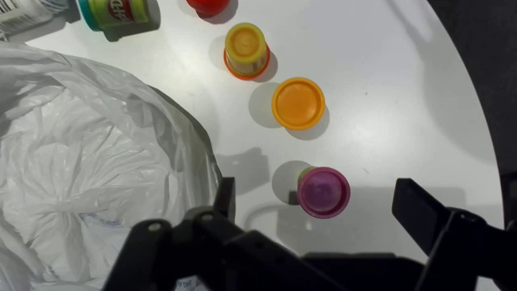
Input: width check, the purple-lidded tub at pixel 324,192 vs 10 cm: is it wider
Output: No.
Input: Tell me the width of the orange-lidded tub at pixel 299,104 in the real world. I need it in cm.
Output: ~5.0 cm.
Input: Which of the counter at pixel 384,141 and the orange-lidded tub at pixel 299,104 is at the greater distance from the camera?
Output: The counter.
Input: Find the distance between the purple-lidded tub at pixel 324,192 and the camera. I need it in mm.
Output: ~282 mm.
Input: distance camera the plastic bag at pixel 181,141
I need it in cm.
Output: ~28.0 cm.
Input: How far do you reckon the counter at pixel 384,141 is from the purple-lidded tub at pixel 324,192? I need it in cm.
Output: ~11.0 cm.
